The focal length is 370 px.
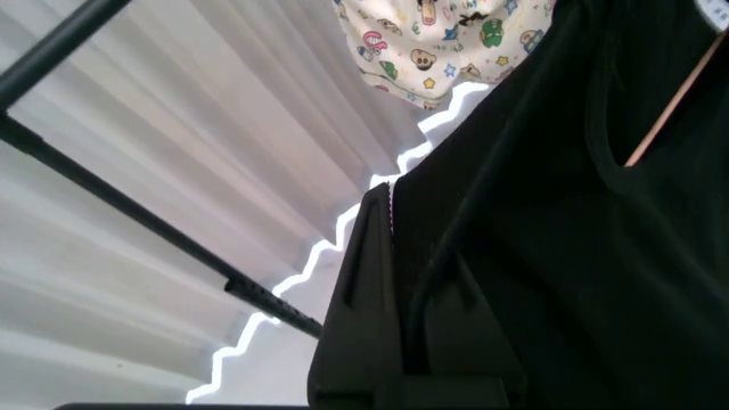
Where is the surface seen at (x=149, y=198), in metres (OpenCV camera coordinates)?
(-0.566, -0.024, 0.992)

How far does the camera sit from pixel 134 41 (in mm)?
820

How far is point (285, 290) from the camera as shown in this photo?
4.675 ft

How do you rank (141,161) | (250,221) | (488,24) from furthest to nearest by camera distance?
(250,221), (141,161), (488,24)

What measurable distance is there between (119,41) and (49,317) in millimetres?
714

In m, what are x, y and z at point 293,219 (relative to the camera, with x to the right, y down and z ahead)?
(-0.239, 0.042, 1.314)

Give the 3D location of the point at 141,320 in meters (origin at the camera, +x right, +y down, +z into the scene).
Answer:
(-0.656, 0.339, 1.104)

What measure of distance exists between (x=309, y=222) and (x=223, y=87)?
22.03 inches

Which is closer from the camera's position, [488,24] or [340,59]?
[488,24]

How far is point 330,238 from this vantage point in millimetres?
1455

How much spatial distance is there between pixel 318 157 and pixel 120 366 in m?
0.889

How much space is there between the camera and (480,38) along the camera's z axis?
0.717 m

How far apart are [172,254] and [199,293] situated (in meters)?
0.175

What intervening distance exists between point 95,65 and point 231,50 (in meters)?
0.313

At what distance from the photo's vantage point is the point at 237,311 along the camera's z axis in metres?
1.307

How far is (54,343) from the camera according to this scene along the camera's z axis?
0.970m

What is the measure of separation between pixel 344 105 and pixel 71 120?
755 mm

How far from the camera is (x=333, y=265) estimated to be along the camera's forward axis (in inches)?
58.98

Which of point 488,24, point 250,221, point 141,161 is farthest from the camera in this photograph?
point 250,221

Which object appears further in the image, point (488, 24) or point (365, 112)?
point (365, 112)

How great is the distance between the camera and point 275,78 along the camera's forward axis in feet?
3.534

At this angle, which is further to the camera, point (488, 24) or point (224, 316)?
point (224, 316)

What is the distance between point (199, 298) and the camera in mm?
1199
